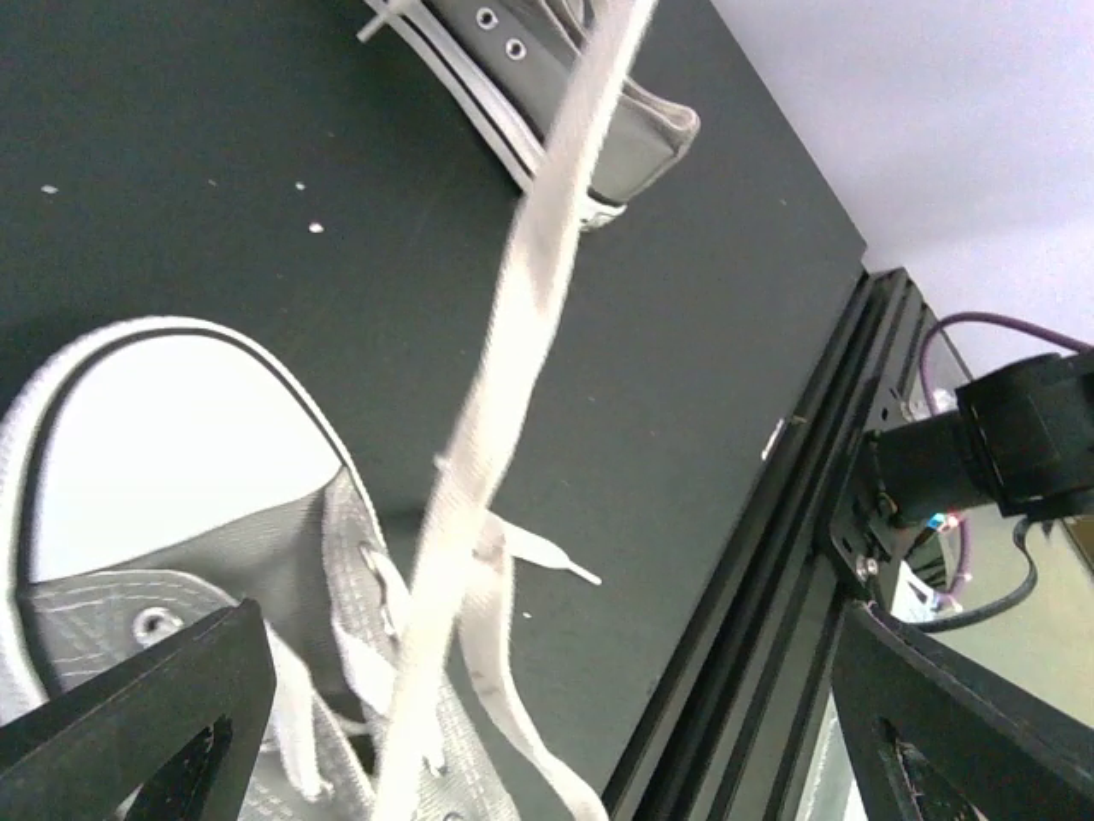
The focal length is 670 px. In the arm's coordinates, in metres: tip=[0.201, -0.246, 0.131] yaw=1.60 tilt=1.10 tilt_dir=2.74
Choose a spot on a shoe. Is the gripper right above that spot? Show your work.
Shoe: at (503, 55)
Going straight down, the gripper lands at: (353, 686)
Offset right in the image ≈ 0.035 m
Offset up in the image ≈ 0.263 m
Image right, in the arm's axes = (cos(yaw), sin(yaw)) = (cos(1.60), sin(1.60)) = (-0.029, 1.000)
Image up, in the arm's axes = (-sin(yaw), cos(yaw)) = (-1.000, -0.029)
Move = offset right × image right + offset up × image up = 0.035 × (-0.029, 1.000) + 0.263 × (-1.000, -0.029) = (-0.264, 0.027) m
Goal = tip + move = (0.201, -0.246) + (-0.264, 0.027) = (-0.063, -0.219) m
Distance to move = √((-0.264)² + 0.027²) = 0.265 m
Lined up (within 0.02 m)? 0.265 ≥ 0.02, so no
